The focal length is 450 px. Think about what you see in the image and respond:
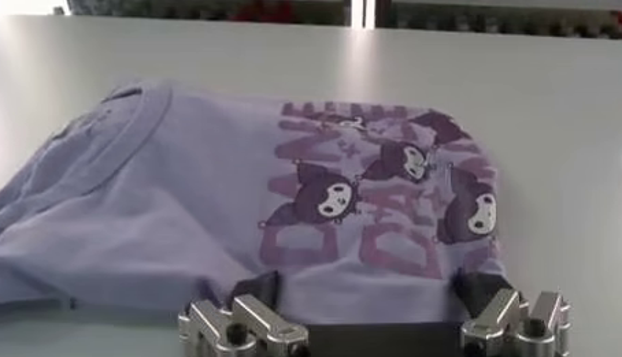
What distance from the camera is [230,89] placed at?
405mm

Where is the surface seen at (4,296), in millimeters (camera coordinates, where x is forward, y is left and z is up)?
(222, 140, -54)

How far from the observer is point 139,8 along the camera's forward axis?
134.0 cm

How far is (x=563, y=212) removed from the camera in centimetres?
25.3

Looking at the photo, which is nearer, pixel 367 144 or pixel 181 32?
pixel 367 144

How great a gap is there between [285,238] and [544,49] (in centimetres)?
39.1

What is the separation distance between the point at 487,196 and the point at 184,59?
1.133ft

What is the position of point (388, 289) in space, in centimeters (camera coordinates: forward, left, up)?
(21.0, -3.7, -5.3)

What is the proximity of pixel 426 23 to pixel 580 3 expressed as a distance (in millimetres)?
400

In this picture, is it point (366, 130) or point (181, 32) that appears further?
point (181, 32)

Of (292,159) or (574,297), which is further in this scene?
(292,159)

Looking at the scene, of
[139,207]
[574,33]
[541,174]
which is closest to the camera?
[139,207]

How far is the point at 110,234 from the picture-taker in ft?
0.765

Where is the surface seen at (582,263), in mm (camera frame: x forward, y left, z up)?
(220, -143, -45)

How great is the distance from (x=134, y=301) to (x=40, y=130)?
21.0 centimetres

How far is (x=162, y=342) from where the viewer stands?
0.209 m

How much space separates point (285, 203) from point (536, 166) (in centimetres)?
17.5

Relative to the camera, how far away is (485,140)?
32.2 cm

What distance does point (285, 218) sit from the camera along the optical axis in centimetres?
24.5

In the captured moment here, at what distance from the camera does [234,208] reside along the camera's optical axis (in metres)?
0.251

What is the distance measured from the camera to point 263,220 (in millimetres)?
245

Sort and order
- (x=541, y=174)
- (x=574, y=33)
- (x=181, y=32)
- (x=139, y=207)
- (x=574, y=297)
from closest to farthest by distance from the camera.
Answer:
(x=574, y=297) < (x=139, y=207) < (x=541, y=174) < (x=181, y=32) < (x=574, y=33)

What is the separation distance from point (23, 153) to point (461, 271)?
307 mm
